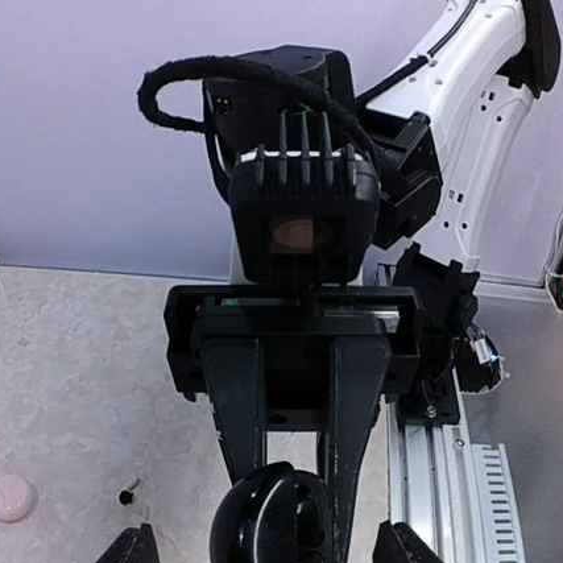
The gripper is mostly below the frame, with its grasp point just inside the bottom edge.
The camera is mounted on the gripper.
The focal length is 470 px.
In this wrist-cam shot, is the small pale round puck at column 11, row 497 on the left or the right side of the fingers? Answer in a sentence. It's left for the small pale round puck at column 11, row 497.
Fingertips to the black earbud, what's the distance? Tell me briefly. About 0.016 meters from the black earbud.
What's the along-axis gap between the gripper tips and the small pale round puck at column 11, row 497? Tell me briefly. Close to 0.200 meters.
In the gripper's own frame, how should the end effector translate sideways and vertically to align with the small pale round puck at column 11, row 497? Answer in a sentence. In gripper coordinates, pointing the fingers straight at the small pale round puck at column 11, row 497 calls for a shift of 0.235 meters to the left and 0.230 meters down.
